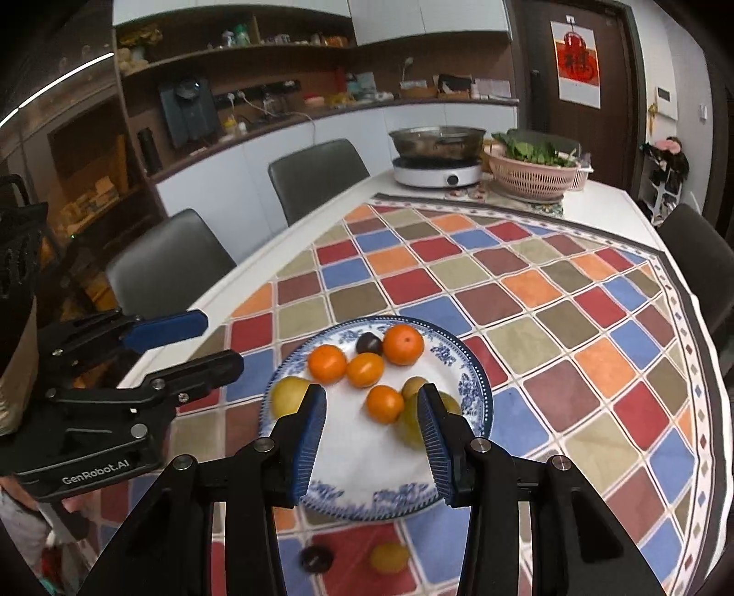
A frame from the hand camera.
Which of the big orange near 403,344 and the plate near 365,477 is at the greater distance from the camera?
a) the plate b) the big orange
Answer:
b
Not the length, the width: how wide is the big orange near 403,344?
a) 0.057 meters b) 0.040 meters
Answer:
b
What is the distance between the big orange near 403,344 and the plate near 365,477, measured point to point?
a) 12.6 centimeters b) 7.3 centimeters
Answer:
a
